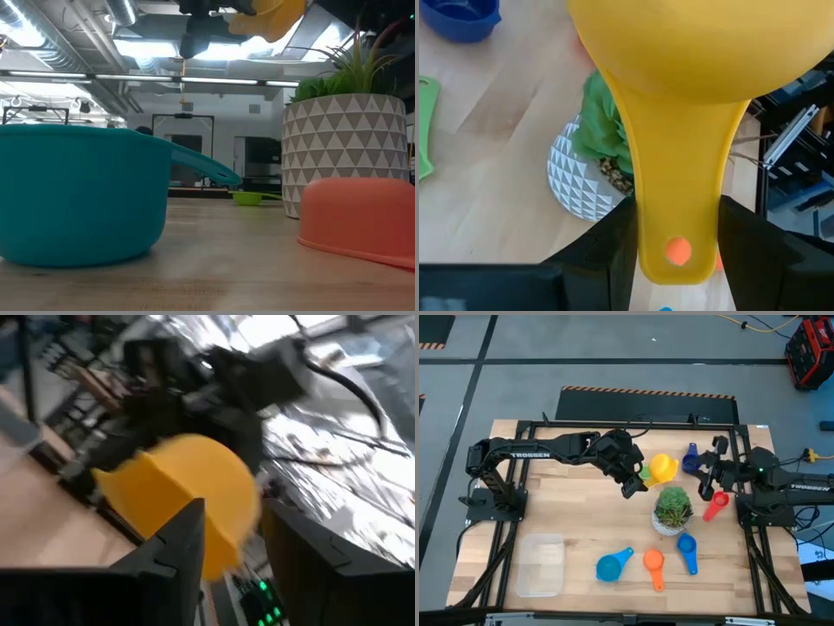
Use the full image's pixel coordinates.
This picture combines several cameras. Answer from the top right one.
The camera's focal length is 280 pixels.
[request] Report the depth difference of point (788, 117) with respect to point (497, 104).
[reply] 23.0 cm
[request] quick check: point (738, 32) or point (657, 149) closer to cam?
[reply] point (738, 32)
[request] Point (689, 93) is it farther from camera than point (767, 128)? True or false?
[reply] false
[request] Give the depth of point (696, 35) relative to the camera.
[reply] 6.0 cm
